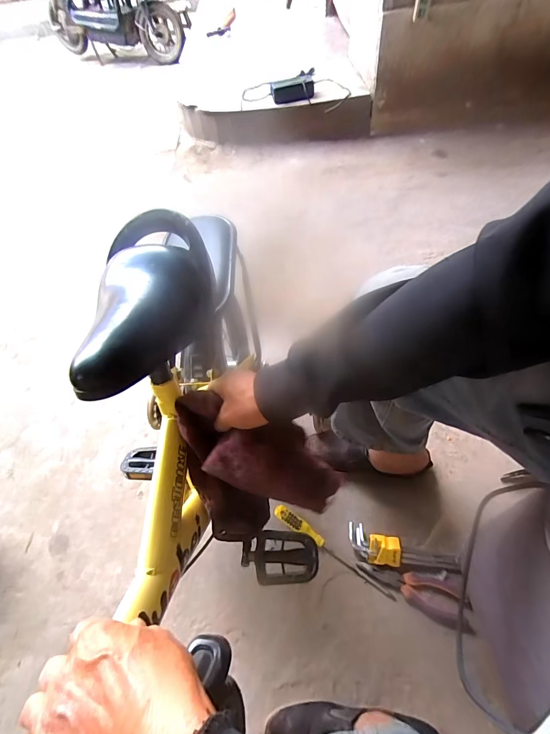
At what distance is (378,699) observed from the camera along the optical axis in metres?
0.546

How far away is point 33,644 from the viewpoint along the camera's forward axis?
23.76 inches

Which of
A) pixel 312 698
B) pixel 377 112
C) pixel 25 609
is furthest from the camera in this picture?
pixel 377 112

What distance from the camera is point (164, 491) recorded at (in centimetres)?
38.5

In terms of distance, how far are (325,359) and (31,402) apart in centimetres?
93.1

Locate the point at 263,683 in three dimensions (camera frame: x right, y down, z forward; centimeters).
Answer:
(-1.9, 51.4, 56.4)

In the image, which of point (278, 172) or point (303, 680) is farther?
point (278, 172)

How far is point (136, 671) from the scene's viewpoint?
20.6cm

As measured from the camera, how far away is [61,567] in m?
0.672

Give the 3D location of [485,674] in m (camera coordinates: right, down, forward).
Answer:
(0.328, 0.479, 0.543)

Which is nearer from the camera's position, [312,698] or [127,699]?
[127,699]

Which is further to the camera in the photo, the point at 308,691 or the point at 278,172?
the point at 278,172

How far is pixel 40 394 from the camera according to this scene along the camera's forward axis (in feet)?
3.124

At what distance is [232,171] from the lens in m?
1.811

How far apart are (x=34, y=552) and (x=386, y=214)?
154.3 centimetres

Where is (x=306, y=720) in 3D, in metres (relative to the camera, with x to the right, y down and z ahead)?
(0.046, 0.512, 0.505)

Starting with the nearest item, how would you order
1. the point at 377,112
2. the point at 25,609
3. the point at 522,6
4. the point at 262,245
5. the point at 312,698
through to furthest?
the point at 312,698 → the point at 25,609 → the point at 262,245 → the point at 522,6 → the point at 377,112

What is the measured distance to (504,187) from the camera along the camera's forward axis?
1410mm

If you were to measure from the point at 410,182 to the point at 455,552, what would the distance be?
152.1 centimetres

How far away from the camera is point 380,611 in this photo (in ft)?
1.986

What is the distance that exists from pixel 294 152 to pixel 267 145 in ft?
0.595

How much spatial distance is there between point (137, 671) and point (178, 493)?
19.3 centimetres

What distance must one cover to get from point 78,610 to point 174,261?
0.637 m
